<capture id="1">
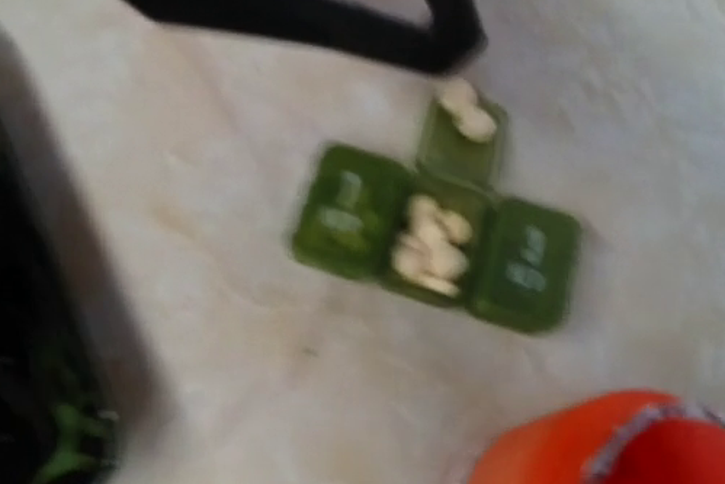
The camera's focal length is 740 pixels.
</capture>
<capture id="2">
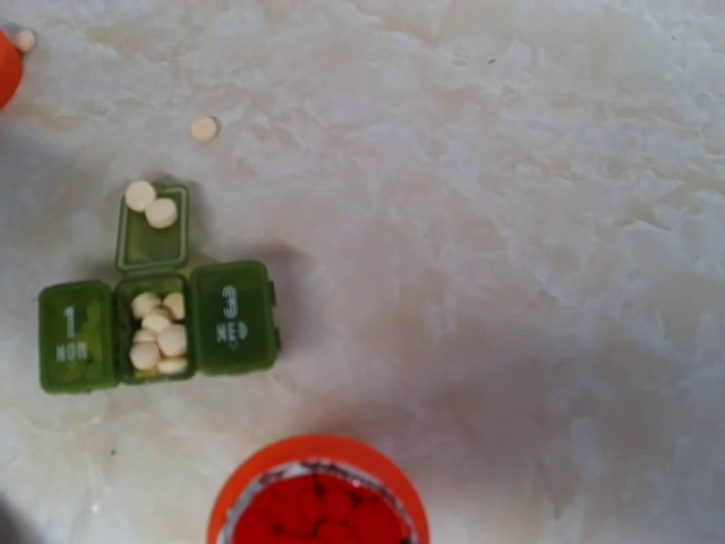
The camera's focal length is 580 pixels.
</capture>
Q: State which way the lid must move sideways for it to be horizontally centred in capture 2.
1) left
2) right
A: 2)
